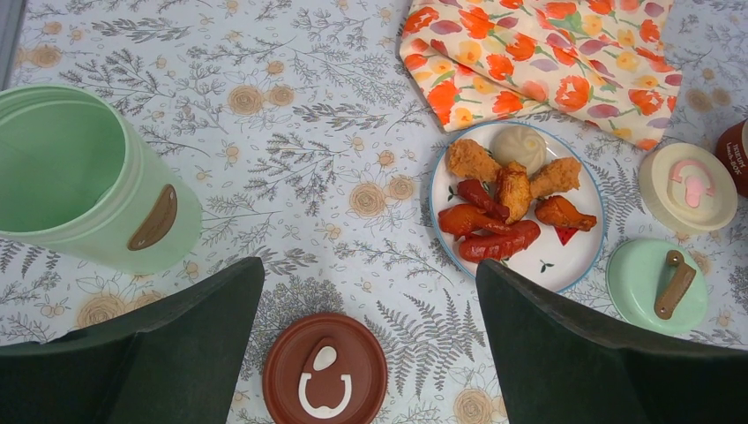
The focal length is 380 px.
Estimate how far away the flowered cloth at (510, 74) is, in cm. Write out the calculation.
Physical size ~ 32.8 cm
Endpoints: (412, 74), (681, 74)
Apparent size = 681 - 412 = 269 px
Distance from the camera = focal length * physical size / apparent size = 380 * 32.8 / 269 = 46.3 cm
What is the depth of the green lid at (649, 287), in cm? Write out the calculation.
Physical size ~ 10.6 cm
Endpoints: (608, 287), (706, 287)
Apparent size = 706 - 608 = 98 px
Distance from the camera = focal length * physical size / apparent size = 380 * 10.6 / 98 = 41.1 cm
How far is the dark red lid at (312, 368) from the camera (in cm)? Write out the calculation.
Physical size ~ 11.1 cm
Endpoints: (265, 368), (386, 368)
Apparent size = 386 - 265 = 121 px
Distance from the camera = focal length * physical size / apparent size = 380 * 11.1 / 121 = 34.9 cm
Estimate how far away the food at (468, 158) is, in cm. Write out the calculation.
Physical size ~ 5.8 cm
Endpoints: (448, 155), (498, 164)
Apparent size = sqrt((498 - 448)**2 + (164 - 155)**2) = 51 px
Distance from the camera = focal length * physical size / apparent size = 380 * 5.8 / 51 = 43.2 cm
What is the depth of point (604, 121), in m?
0.463
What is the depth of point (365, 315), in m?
0.382
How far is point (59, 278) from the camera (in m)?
0.354
